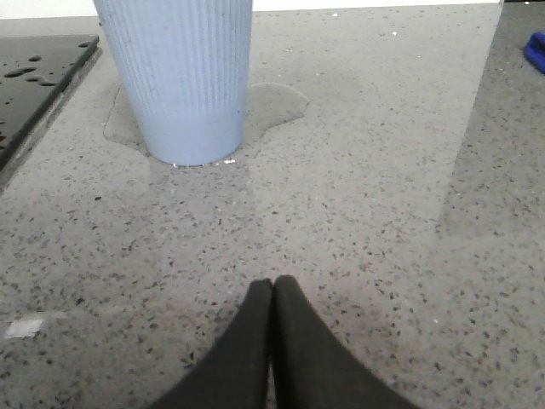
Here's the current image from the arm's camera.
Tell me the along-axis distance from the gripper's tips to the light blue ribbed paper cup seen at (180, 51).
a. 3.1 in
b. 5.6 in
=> a
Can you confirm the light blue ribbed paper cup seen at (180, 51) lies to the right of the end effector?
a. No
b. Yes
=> a
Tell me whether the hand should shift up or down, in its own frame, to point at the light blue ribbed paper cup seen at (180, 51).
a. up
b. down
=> a
